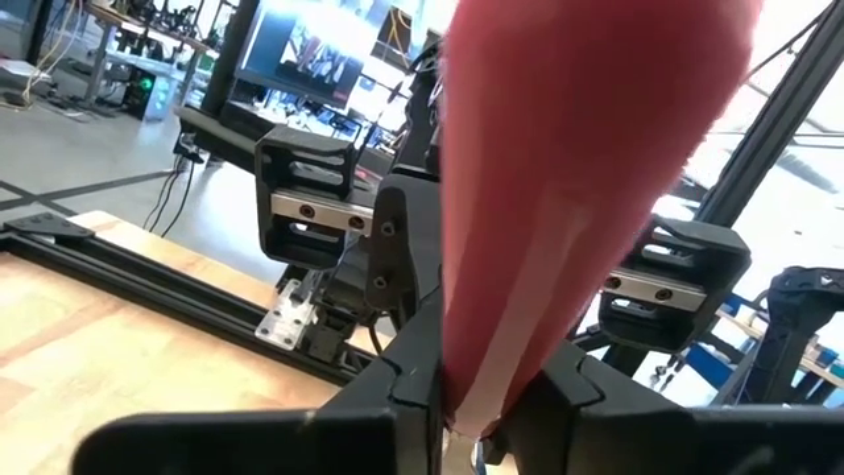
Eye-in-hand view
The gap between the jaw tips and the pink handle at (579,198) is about 6.8 centimetres.
